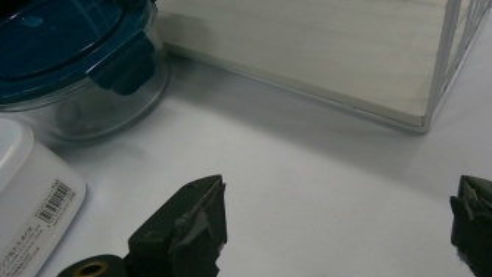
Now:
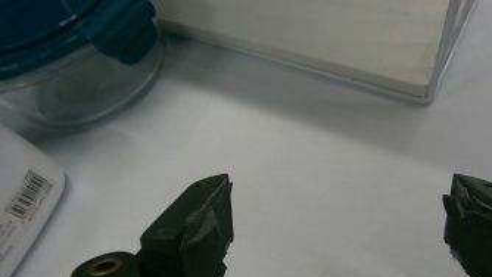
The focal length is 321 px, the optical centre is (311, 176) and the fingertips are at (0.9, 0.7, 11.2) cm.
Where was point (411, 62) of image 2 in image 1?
[409, 93]
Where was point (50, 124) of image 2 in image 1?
[66, 138]
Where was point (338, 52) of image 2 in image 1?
[338, 81]
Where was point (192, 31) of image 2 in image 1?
[197, 55]
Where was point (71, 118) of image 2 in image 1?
[87, 132]
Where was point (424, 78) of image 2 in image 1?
[421, 109]
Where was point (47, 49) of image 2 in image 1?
[66, 74]
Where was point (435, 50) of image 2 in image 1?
[430, 83]
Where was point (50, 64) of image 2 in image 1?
[67, 87]
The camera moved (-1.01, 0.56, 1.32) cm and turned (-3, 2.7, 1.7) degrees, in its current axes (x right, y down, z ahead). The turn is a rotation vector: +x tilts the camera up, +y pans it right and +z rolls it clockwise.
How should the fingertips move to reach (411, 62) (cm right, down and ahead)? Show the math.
Same point in image 1: (409, 93)
Lens distortion: small
With the camera's turn undone = (409, 93) rotated by (3, -2.7, -1.7) degrees = (391, 73)
Disparity in x = 391 - 411 = -20 px
Pixels from centre = 391 - 311 = 80 px
Depth = (focal length · move right - pixels from centre · move ahead) / disparity = (321 · (-1.01) - 80 · 1.32) / (-20) = (-324.21 - 105.6) / (-20) = -429.81 / (-20) = 21.5 cm
Right of the camera = (x - centre x) · depth / focal length = (411 - 311) · 21.5 / 321 = 6.7 cm
Down from the camera = (y - centre y) · depth / focal length = (62 - 176) · 21.5 / 321 = -7.6 cm
Offset = (right, down, depth) - fingertips = (6.7, -7.6, 21.5) - (0.9, 0.7, 11.2) = (5.8, -8.3, 10.3) cm
If I closed now, would that point be between the fingertips? no
